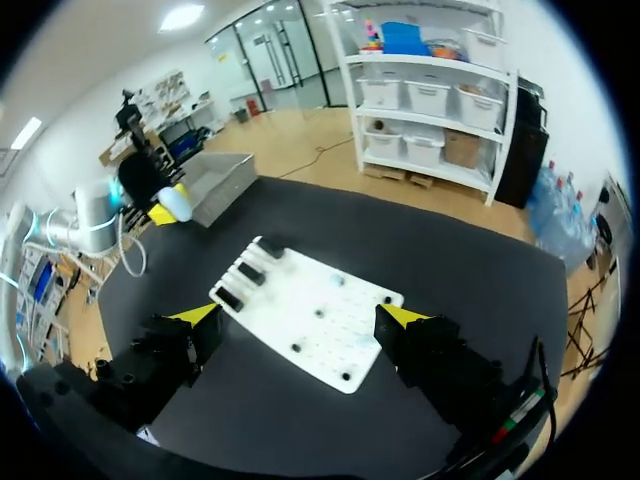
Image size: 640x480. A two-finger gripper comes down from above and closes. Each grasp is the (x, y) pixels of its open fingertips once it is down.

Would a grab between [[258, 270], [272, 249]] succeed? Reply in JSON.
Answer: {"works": false, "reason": "finger_hits_object"}

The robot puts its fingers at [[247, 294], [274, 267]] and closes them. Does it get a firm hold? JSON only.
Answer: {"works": true}

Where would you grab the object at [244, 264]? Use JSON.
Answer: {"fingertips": [[246, 285], [260, 267]]}

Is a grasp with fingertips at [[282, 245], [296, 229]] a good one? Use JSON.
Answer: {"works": false, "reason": "misses"}

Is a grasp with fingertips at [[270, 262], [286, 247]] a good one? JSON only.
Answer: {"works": true}

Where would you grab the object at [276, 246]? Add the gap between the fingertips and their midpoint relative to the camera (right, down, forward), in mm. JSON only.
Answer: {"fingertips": [[264, 261], [279, 241]], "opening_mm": 49, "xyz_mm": [-64, 33, 383]}

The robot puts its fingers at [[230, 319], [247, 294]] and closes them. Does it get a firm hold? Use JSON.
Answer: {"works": true}

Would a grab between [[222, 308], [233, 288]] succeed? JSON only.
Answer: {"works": true}

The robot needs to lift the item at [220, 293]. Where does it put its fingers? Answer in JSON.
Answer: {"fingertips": [[225, 311], [239, 292]]}

